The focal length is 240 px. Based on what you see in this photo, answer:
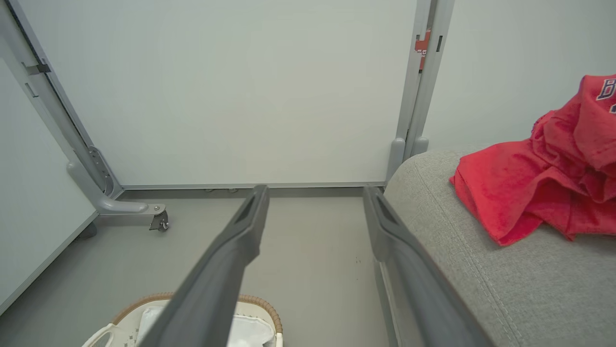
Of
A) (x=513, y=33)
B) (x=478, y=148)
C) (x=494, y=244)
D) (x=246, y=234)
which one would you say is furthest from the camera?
(x=513, y=33)

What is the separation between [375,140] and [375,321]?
18.32 inches

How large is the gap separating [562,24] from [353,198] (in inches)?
27.32

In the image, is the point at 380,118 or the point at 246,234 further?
the point at 380,118

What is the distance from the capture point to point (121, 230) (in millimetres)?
763

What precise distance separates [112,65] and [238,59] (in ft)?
1.120

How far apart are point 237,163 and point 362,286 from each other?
1.673 feet

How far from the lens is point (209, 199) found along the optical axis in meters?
0.863

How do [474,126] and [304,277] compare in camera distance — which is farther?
[474,126]

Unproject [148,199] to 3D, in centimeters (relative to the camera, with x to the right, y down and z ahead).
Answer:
(-59.7, 10.4, 88.2)

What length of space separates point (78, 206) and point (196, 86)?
0.489m

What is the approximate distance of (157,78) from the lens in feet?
2.038

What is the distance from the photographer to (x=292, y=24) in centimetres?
54.8

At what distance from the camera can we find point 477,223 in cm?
27.6

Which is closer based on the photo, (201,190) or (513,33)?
(513,33)

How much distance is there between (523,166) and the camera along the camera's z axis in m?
0.266

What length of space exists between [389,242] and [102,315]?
2.488 feet

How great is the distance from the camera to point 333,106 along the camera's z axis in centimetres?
65.0

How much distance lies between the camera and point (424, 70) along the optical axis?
59.6cm

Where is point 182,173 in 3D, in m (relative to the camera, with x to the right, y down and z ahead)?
(-0.417, 0.005, 0.788)

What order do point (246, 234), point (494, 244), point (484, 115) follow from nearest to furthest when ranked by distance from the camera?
point (246, 234) < point (494, 244) < point (484, 115)

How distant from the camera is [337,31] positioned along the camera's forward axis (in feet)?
1.812

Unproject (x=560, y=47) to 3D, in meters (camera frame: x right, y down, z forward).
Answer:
(0.622, -0.304, 0.540)
